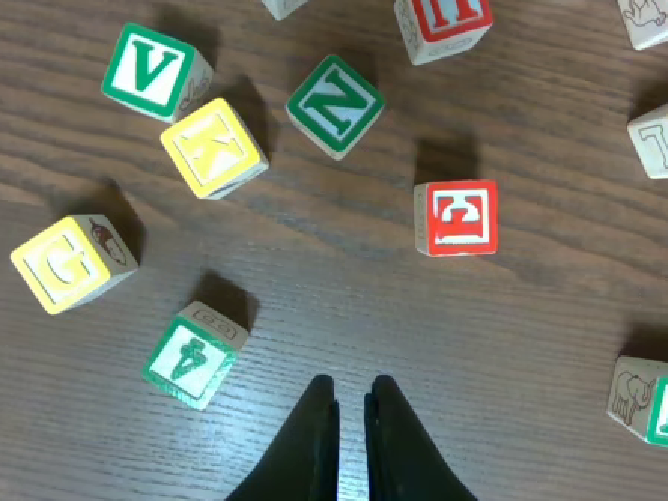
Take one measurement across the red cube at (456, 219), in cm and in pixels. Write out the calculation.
True size: about 3.0 cm
Opposite edges: (456, 181), (456, 256)
Apparent size = 256 - 181 = 75 px
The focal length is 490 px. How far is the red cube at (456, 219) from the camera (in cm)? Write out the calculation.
Depth = focal length * true size / apparent size = 490 * 3.0 / 75 = 19.6 cm
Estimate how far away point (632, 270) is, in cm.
23.3
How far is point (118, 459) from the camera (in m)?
0.227
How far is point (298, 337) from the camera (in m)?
0.228
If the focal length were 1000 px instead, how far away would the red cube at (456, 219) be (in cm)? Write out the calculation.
Depth = focal length * true size / apparent size = 1000 * 3.0 / 75 = 40.0 cm
